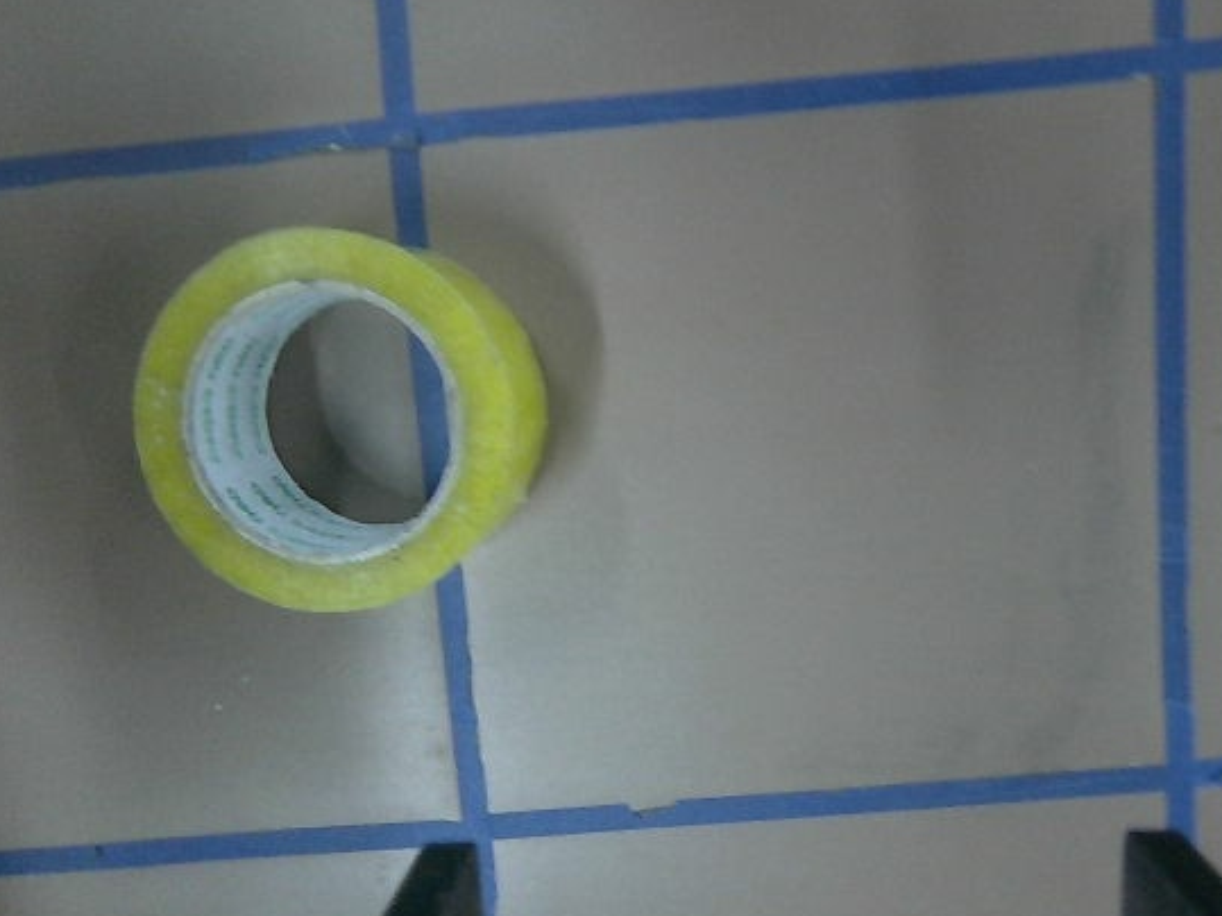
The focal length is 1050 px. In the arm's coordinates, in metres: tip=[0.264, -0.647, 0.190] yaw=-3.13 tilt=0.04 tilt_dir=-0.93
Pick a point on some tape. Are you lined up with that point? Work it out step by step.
Tape: at (221, 484)
Going straight down, the gripper lands at: (770, 610)
Gap right in the picture ≈ -0.161 m
Gap up in the picture ≈ 0.051 m
Picture right, in the arm's axes = (cos(yaw), sin(yaw)) = (cos(-3.13), sin(-3.13)) = (-1.000, -0.012)
Picture up, in the arm's axes = (-sin(yaw), cos(yaw)) = (0.012, -1.000)
Move = gap right · picture right + gap up · picture up = -0.161 · (-1.000, -0.012) + 0.051 · (0.012, -1.000) = (0.162, -0.049) m
Target = tip + move = (0.264, -0.647) + (0.162, -0.049) = (0.426, -0.696) m
Length of the move = √(0.162² + (-0.049)²) = 0.169 m
Lined up (within 0.02 m)? 0.169 ≥ 0.02, so no
